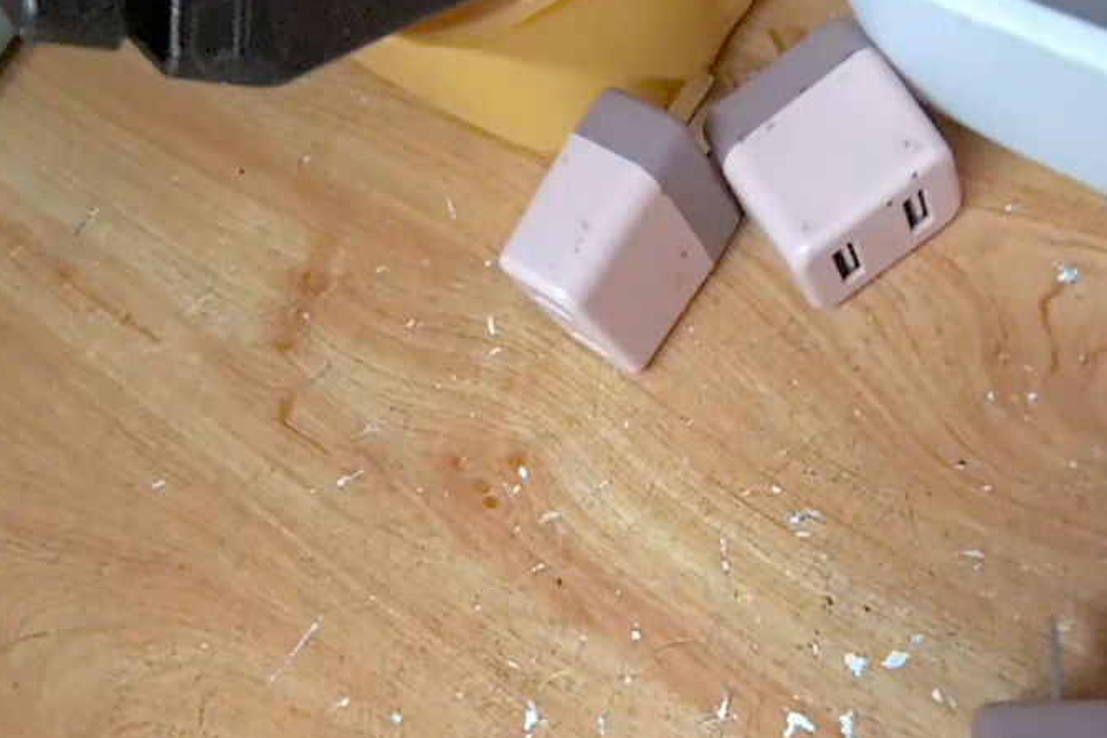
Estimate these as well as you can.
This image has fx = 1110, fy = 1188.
Before I pick it up, is the pink plug at column 828, row 147 wider than 3 in?
=> No.
